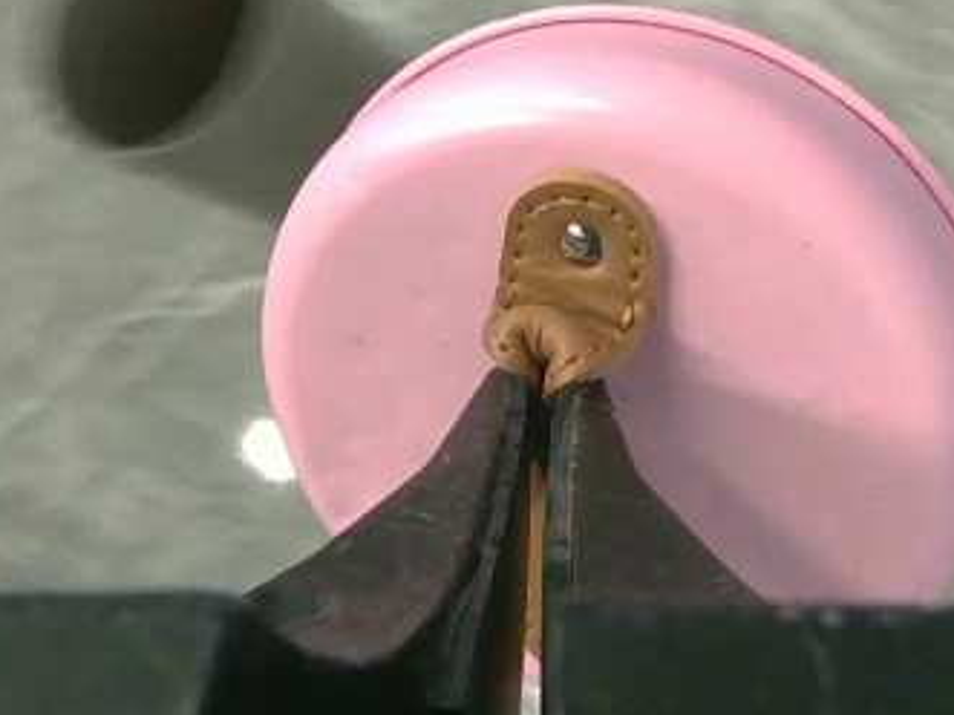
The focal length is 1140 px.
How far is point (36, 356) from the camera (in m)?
0.60
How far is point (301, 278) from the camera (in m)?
0.15
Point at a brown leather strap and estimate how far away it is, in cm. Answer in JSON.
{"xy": [580, 252], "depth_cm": 13.8}
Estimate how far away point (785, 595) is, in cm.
15.6
